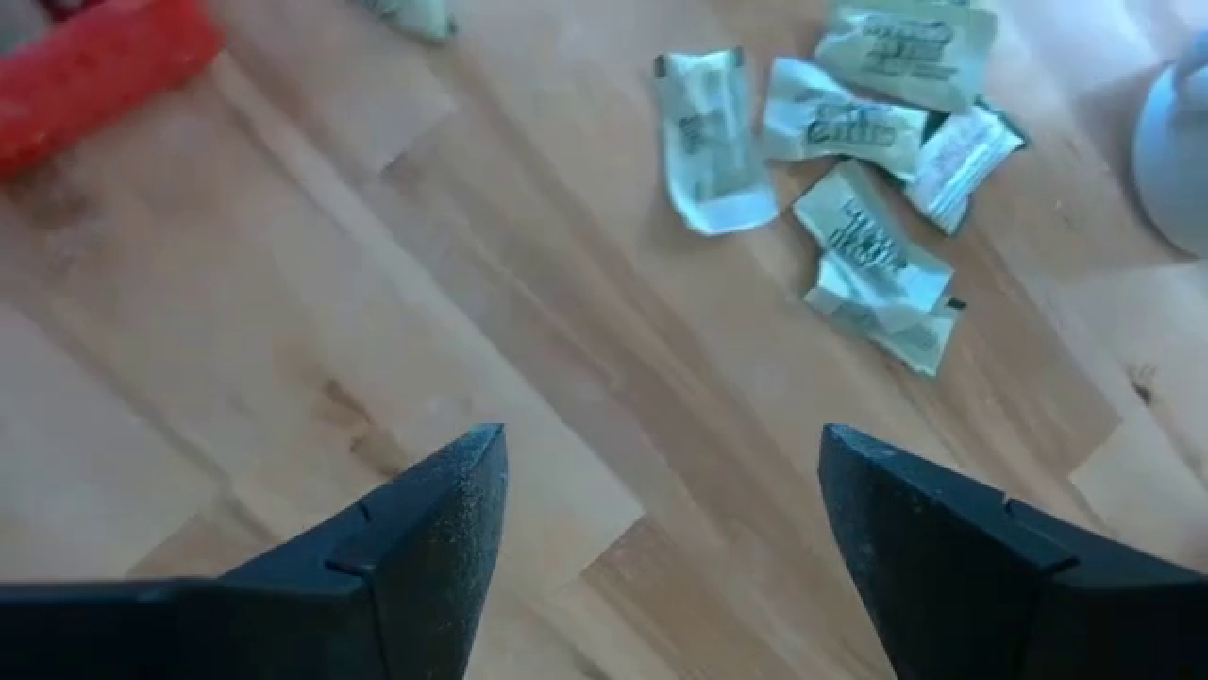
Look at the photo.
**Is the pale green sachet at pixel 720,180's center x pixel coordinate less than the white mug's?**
yes

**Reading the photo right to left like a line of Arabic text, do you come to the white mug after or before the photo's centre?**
before

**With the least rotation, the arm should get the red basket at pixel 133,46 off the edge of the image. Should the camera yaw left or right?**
right

